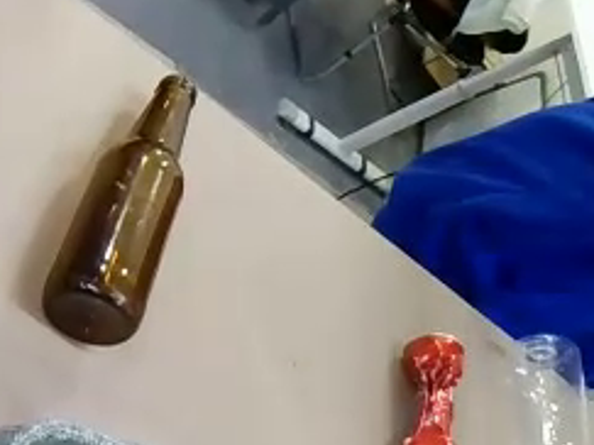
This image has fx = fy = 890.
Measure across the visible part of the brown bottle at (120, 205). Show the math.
Physical size ~ 5.0 cm
Edges: (86, 194), (169, 222)
Size in the image = sqrt((169 - 86)**2 + (222 - 194)**2) = 88 px
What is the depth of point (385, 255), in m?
0.769
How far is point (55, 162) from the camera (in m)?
0.496
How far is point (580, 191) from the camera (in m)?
0.948
